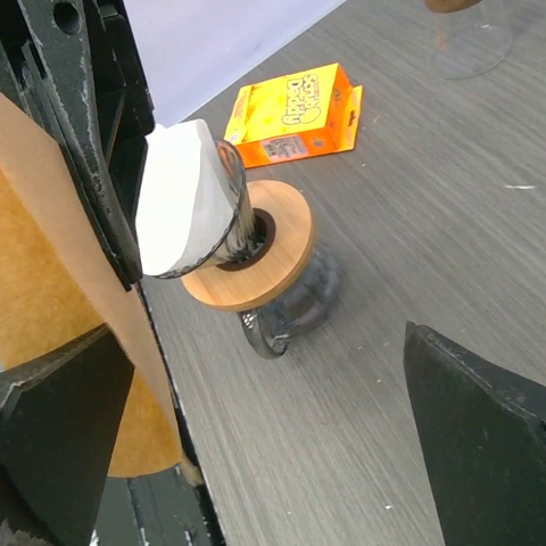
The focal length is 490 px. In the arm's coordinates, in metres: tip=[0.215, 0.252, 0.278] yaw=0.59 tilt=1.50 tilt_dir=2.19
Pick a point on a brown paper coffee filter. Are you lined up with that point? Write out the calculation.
Brown paper coffee filter: at (49, 292)
Spot straight below the gripper: (425, 495)
Error right in the picture ≈ -0.038 m
Error up in the picture ≈ -0.006 m (as if seen from straight overhead; perspective puts the point's pixel above the landing spot)
Picture right, in the arm's axes = (cos(yaw), sin(yaw)) = (cos(0.59), sin(0.59)) = (0.831, 0.556)
Picture up, in the arm's axes = (-sin(yaw), cos(yaw)) = (-0.556, 0.831)
Move = error right · picture right + error up · picture up = -0.038 · (0.831, 0.556) + (-0.006) · (-0.556, 0.831) = (-0.028, -0.026) m
Goal = tip + move = (0.215, 0.252) + (-0.028, -0.026) = (0.187, 0.226) m
Length of the move = √((-0.028)² + (-0.026)²) = 0.038 m
Lined up (within 0.02 m)? 0.038 ≥ 0.02, so no
